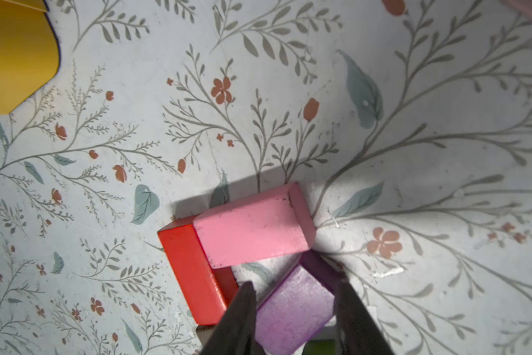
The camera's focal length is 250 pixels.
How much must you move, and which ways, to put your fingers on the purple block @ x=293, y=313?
0.4 centimetres left, 3.9 centimetres down, 1.8 centimetres forward.
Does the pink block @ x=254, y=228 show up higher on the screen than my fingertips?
Yes.
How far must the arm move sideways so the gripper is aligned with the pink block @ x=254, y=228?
2.3 centimetres left.
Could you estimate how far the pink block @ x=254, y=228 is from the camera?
12.2 centimetres.
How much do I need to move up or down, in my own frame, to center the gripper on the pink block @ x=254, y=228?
0.3 centimetres up.
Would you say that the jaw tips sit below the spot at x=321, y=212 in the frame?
Yes.
